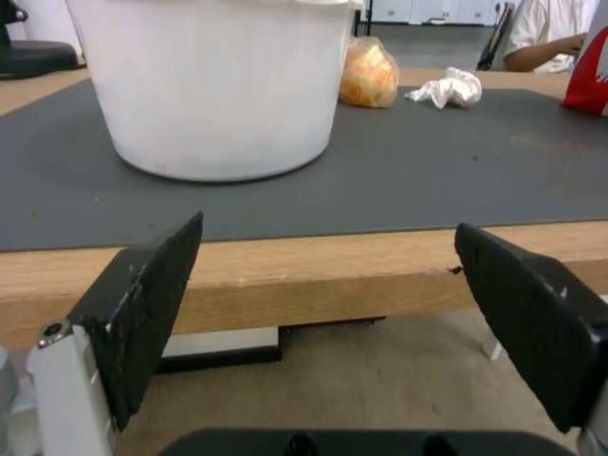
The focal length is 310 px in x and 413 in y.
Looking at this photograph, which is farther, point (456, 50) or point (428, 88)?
point (456, 50)

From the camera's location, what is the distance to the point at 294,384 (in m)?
1.04

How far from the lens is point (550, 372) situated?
7.9 cm

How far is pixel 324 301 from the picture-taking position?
15.6cm

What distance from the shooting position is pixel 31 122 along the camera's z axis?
0.31 meters

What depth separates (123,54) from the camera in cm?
17.7

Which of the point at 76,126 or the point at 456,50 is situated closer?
the point at 76,126

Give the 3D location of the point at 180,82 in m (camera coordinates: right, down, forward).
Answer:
(-0.071, -0.064, 0.178)

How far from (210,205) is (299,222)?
0.06m

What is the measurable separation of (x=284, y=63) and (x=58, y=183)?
0.17 m

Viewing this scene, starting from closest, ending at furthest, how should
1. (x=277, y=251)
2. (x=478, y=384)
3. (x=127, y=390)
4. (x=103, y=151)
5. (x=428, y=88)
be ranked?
(x=127, y=390) → (x=277, y=251) → (x=103, y=151) → (x=428, y=88) → (x=478, y=384)

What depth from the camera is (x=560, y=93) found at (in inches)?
23.22

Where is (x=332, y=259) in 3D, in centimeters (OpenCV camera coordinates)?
(1.5, 1.2, 16.2)

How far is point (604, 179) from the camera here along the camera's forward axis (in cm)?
26.3

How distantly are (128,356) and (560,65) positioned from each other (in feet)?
7.16

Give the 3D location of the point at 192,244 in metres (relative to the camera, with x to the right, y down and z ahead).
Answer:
(-0.041, 0.004, 0.115)

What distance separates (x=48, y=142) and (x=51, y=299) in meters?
0.19

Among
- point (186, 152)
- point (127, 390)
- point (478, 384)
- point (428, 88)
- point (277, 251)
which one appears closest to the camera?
point (127, 390)

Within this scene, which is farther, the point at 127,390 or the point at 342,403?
the point at 342,403

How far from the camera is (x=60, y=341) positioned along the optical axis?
66 mm

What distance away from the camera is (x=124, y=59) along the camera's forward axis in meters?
0.18

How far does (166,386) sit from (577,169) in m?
1.11

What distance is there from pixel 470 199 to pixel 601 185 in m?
0.13
